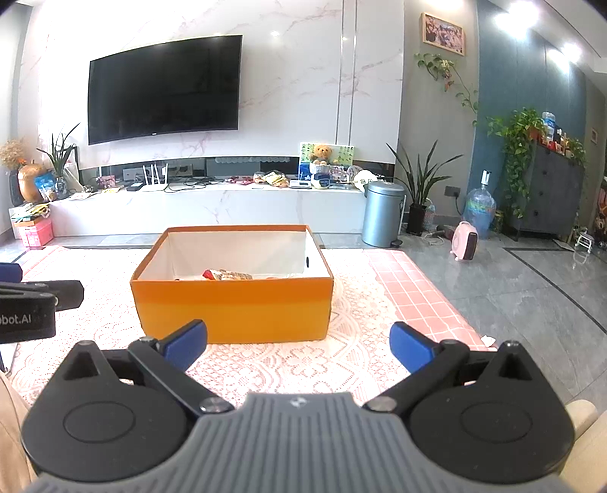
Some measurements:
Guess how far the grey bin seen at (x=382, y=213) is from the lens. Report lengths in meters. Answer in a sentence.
Measured from the camera, the grey bin seen at (x=382, y=213) is 1.71 m away.

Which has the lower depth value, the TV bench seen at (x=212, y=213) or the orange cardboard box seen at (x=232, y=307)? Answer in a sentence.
Of the TV bench seen at (x=212, y=213) and the orange cardboard box seen at (x=232, y=307), the camera is closer to the orange cardboard box.

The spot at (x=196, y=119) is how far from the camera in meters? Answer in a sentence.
From where the picture was taken, the spot at (x=196, y=119) is about 1.68 m away.

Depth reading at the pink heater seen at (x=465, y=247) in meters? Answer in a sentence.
The pink heater seen at (x=465, y=247) is at a depth of 1.58 m.

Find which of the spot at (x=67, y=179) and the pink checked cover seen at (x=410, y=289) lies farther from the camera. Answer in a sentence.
When the spot at (x=67, y=179) and the pink checked cover seen at (x=410, y=289) are compared by camera distance, the farther is the spot at (x=67, y=179).

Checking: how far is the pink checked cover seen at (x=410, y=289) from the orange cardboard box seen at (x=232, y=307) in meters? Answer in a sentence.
The straight-line distance between the pink checked cover seen at (x=410, y=289) and the orange cardboard box seen at (x=232, y=307) is 0.40 m.

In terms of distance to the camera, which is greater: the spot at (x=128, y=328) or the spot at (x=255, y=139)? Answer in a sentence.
Of the two, the spot at (x=128, y=328) and the spot at (x=255, y=139), the farther is the spot at (x=255, y=139).

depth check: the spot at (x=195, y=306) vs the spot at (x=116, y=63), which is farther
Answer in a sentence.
Seen from the camera, of the spot at (x=195, y=306) and the spot at (x=116, y=63) the further one is the spot at (x=116, y=63).

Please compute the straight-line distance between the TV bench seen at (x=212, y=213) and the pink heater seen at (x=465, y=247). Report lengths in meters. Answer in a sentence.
The actual distance between the TV bench seen at (x=212, y=213) and the pink heater seen at (x=465, y=247) is close to 1.65 m.

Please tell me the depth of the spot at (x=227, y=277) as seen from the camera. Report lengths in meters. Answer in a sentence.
The camera's distance to the spot at (x=227, y=277) comes out to 0.42 m.

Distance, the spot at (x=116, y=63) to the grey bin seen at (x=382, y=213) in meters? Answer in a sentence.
The Euclidean distance from the spot at (x=116, y=63) to the grey bin seen at (x=382, y=213) measures 2.16 m.

